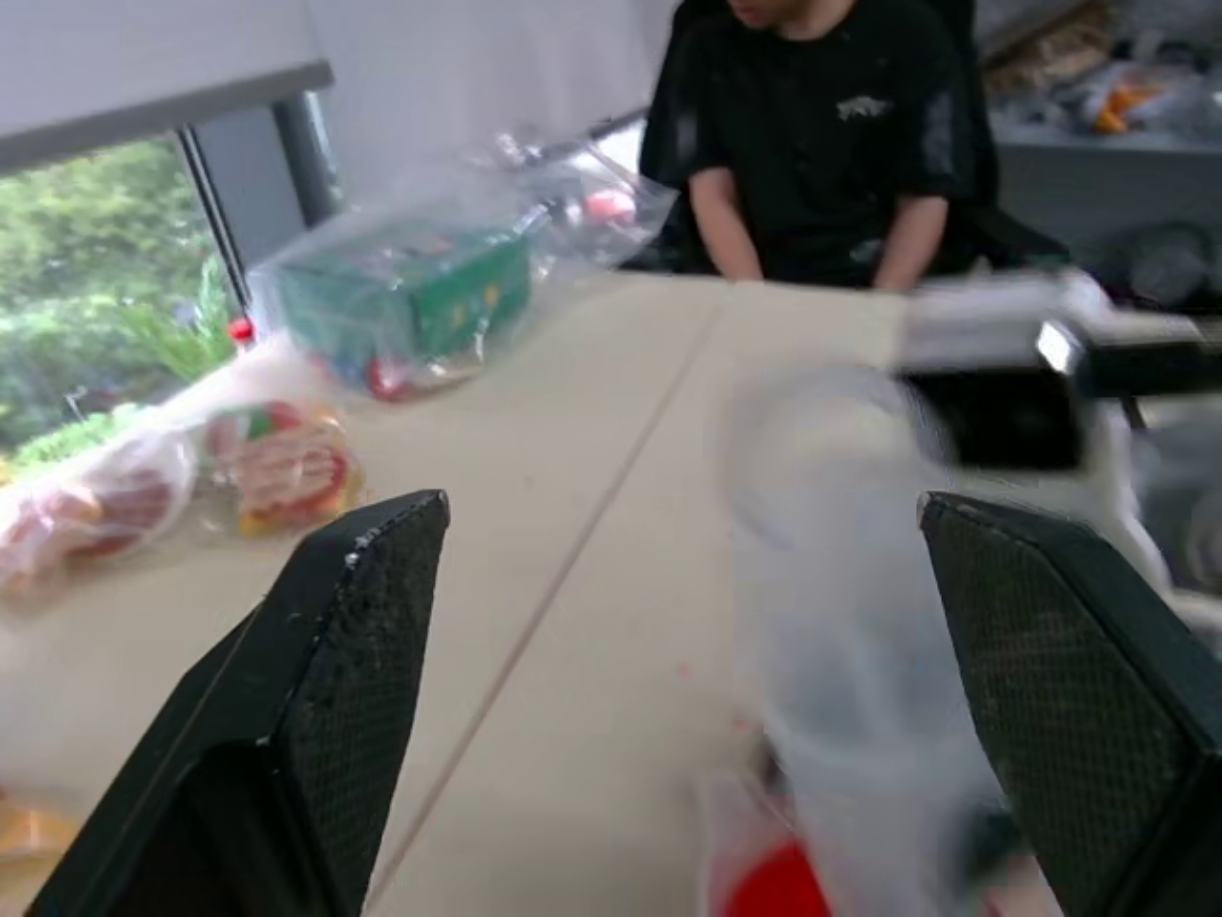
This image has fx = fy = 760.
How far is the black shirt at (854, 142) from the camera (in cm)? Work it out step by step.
True span: about 40.9 cm
Opposite edges: (679, 164), (969, 128)
Apparent span = sqrt((969 - 679)^2 + (164 - 128)^2) = 292 px
Depth = focal length * true span / apparent span = 760 * 40.9 / 292 = 106.5 cm
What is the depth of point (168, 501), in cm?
47.1
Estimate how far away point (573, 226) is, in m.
0.700
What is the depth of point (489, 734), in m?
0.342
